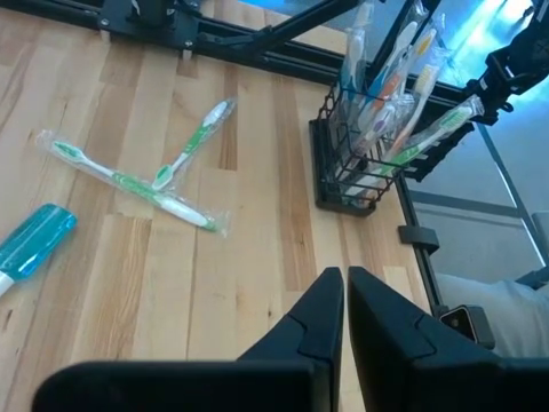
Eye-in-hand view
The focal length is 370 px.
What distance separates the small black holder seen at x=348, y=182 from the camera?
42.6 cm
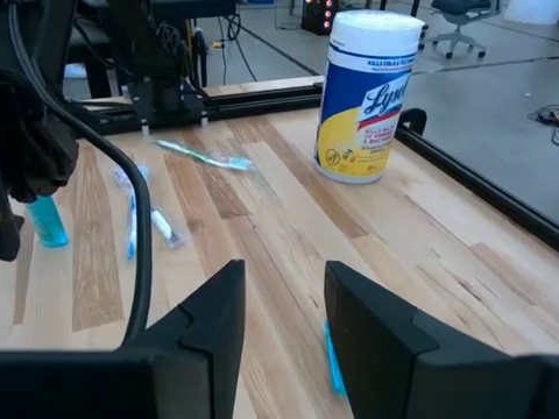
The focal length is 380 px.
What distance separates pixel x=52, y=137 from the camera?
20.6 cm
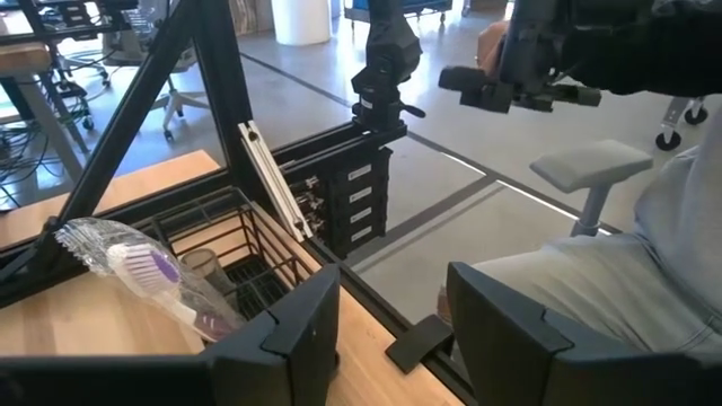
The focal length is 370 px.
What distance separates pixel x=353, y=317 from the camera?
33.1 cm
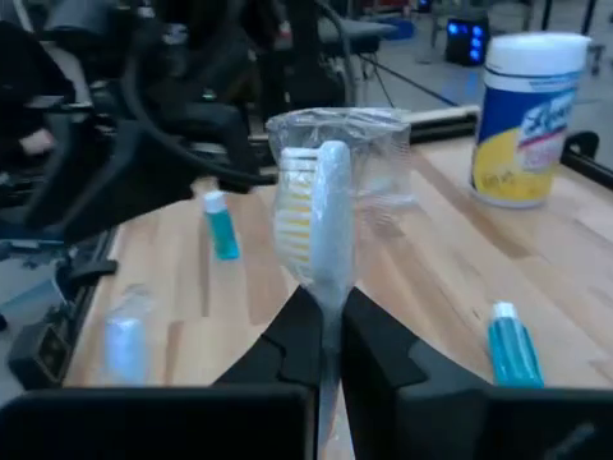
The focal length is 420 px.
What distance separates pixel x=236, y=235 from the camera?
58.9 cm
